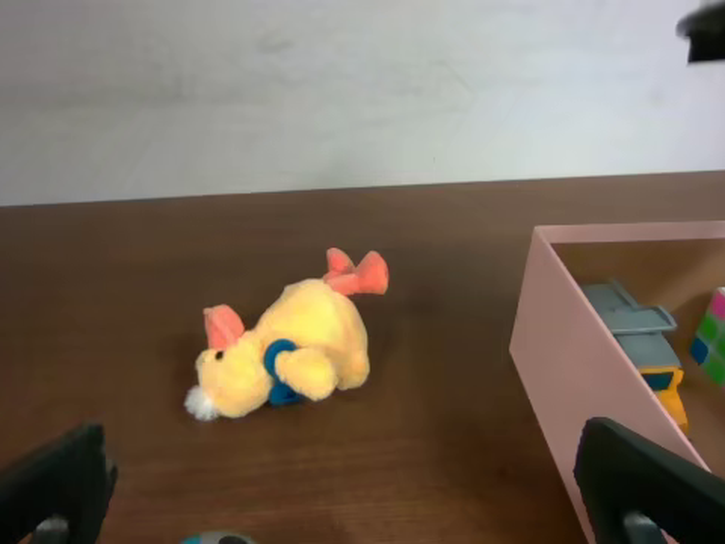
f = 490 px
[INFO] gripper tip distance to the yellow plush duck: 0.205m
